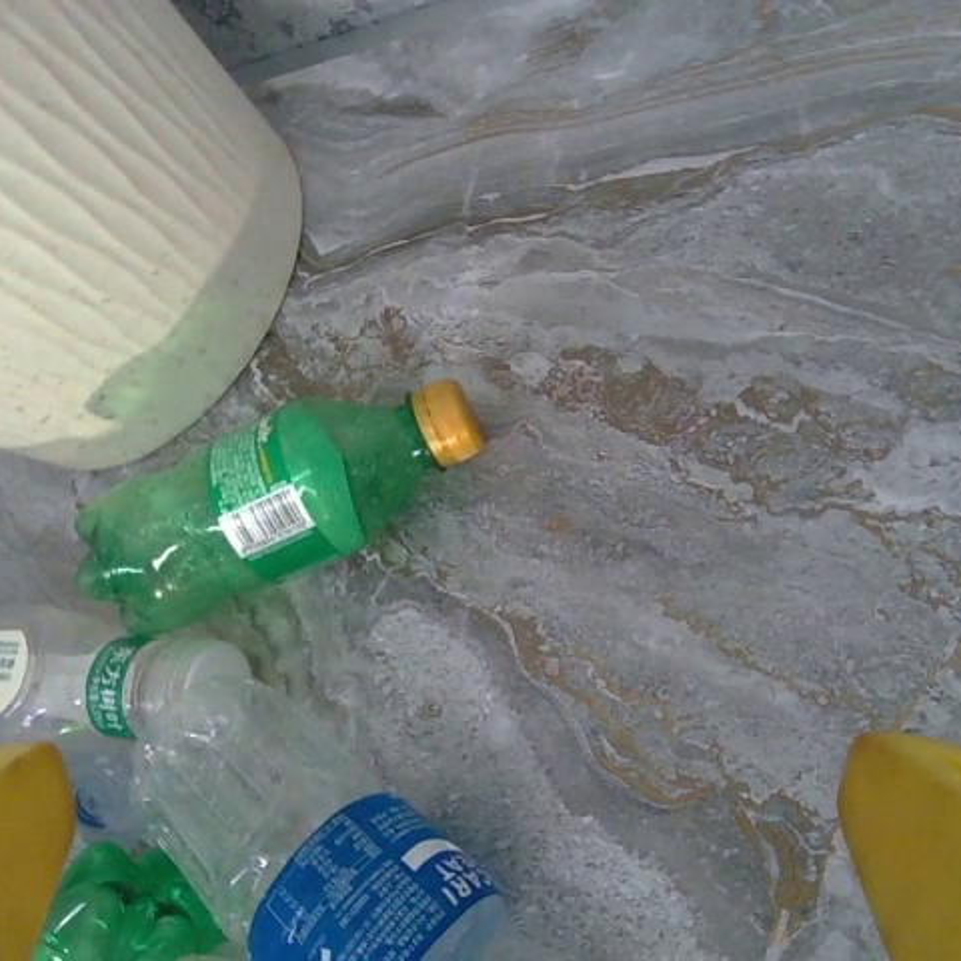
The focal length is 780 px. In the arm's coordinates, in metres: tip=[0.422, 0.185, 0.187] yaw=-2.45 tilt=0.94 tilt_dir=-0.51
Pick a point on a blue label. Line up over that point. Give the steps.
Blue label: pixel (357, 889)
Spot straight below the gripper: (713, 799)
Error right in the picture ≈ -0.086 m
Error up in the picture ≈ -0.021 m
Picture right, in the arm's axes = (cos(yaw), sin(yaw)) = (cos(-2.45), sin(-2.45)) = (-0.770, -0.638)
Picture up, in the arm's axes = (-sin(yaw), cos(yaw)) = (0.638, -0.770)
Move = error right × picture right + error up × picture up = -0.086 × (-0.770, -0.638) + (-0.021) × (0.638, -0.770) = (0.053, 0.071) m
Goal = tip + move = (0.422, 0.185) + (0.053, 0.071) = (0.475, 0.256) m
Distance to move = √(0.053² + 0.071²) = 0.089 m
Lined up to begin with (within 0.02 m)? 0.089 ≥ 0.02, so no
